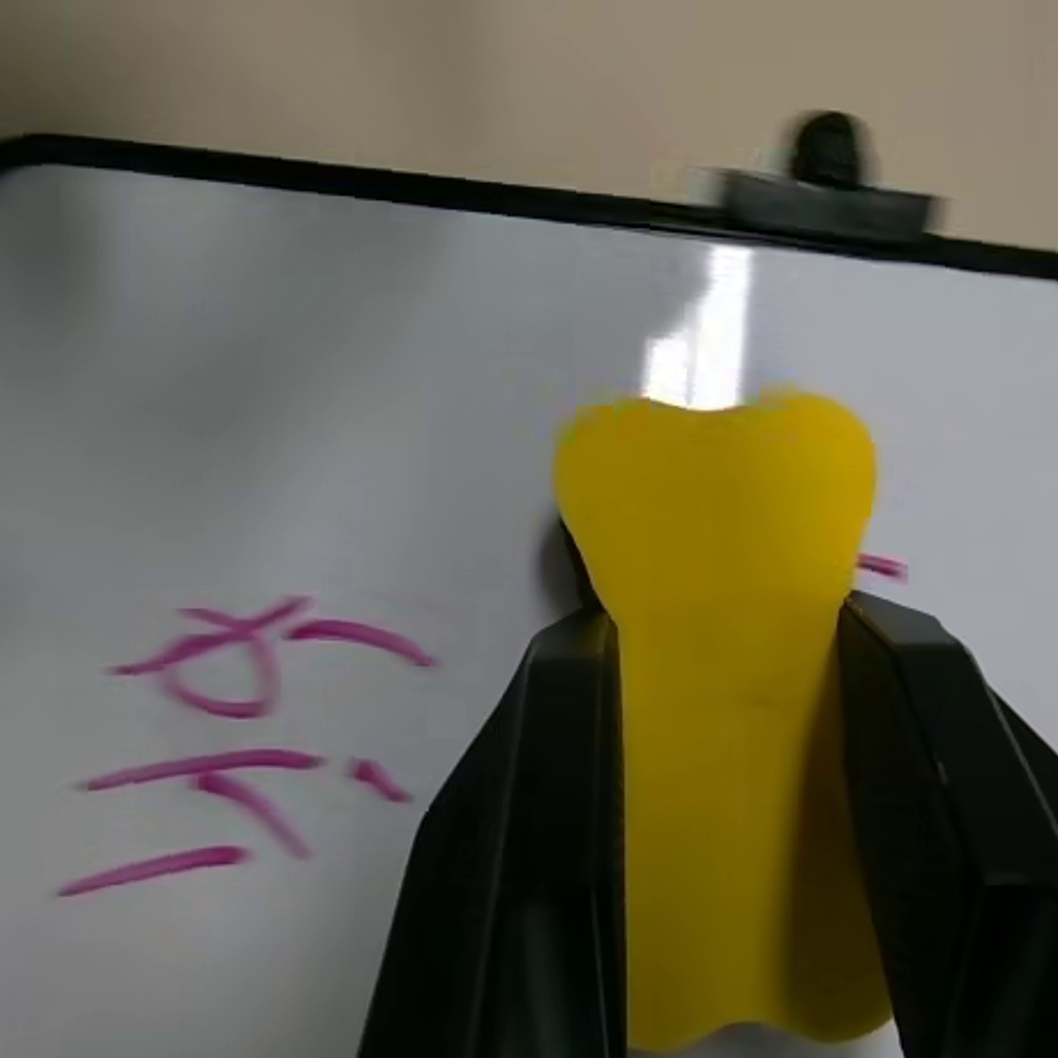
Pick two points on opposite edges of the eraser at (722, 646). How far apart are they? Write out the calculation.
Physical size: about 6.0 cm
Endpoints: (711, 409), (740, 1022)
Size in the image = sqrt((740 - 711)^2 + (1022 - 409)^2) = 614 px
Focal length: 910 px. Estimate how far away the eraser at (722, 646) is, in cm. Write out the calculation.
Depth = focal length * physical size / size in the image = 910 * 6.0 / 614 = 8.9 cm
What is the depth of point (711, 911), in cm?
8.6
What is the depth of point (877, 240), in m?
0.126
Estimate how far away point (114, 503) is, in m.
0.110
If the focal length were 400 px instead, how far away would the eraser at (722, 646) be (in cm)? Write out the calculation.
Depth = focal length * physical size / size in the image = 400 * 6.0 / 614 = 3.9 cm
